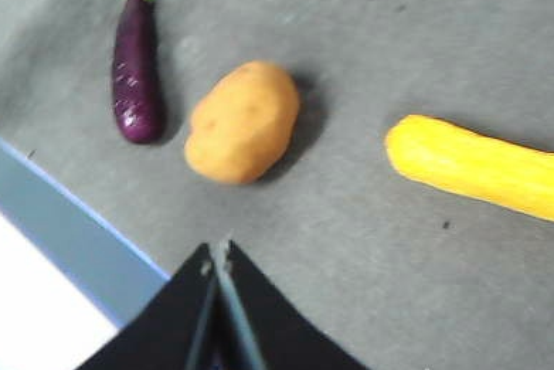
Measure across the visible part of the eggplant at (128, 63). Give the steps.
Actual size ≈ 3.6 cm
Opposite edges: (112, 65), (156, 61)
Size in pixels = sqrt((156 - 112)^2 + (65 - 61)^2) = 44 px
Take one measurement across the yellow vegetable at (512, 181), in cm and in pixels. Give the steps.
Actual size ≈ 3.4 cm
Opposite edges: (506, 206), (522, 146)
Size in pixels = sqrt((522 - 506)^2 + (206 - 146)^2) = 62 px
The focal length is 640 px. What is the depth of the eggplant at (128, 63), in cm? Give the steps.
Depth = focal length * actual size / size in pixels = 640 * 3.6 / 44 = 52.4 cm
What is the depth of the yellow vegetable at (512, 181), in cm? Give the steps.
Depth = focal length * actual size / size in pixels = 640 * 3.4 / 62 = 35.1 cm
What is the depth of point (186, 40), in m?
0.53
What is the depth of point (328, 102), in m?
0.45
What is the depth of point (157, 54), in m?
0.54
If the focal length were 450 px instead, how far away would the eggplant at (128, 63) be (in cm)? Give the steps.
Depth = focal length * actual size / size in pixels = 450 * 3.6 / 44 = 36.8 cm
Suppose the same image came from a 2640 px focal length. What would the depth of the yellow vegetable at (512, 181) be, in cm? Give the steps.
Depth = focal length * actual size / size in pixels = 2640 * 3.4 / 62 = 144.8 cm
